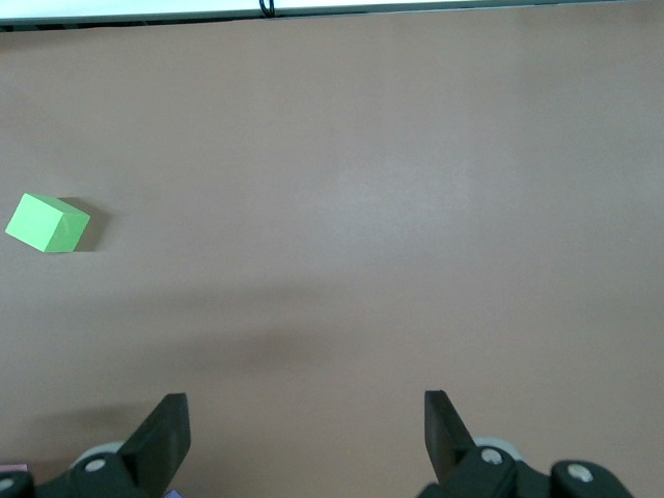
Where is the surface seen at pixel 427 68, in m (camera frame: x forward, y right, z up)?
(0.602, 0.141, 0.274)

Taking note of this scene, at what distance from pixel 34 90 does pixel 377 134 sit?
51.7 cm

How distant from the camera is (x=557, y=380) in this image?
0.61 m

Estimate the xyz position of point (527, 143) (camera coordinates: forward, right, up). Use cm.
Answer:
(60.6, 29.3, 16.3)

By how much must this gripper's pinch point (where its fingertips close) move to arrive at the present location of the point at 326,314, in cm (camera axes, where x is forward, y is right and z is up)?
(44.4, -0.1, -3.7)

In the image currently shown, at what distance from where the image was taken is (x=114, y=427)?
0.61 metres

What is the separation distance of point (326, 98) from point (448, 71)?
0.621ft

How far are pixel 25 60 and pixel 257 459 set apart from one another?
0.69 metres

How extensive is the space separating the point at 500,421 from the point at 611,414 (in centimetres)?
17.4

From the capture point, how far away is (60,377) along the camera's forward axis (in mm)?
605

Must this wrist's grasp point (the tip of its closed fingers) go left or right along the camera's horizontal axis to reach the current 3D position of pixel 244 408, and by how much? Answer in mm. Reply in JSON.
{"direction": "left", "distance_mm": 126}

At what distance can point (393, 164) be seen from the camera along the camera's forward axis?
1.983 ft

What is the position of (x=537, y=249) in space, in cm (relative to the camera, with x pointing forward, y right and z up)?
(61.0, 31.1, 0.2)

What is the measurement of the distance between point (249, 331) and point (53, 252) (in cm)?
32.0

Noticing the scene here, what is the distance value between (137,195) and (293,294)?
0.910ft

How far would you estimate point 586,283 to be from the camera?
0.61 meters

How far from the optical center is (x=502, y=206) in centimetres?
60.8

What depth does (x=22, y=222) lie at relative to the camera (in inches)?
21.23

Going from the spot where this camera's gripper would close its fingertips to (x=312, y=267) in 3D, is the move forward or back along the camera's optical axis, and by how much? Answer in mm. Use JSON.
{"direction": "forward", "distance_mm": 442}

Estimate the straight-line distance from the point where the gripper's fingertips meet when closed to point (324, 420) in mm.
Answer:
490

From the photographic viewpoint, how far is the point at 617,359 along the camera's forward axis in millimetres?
615

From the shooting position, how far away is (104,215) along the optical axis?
601 mm
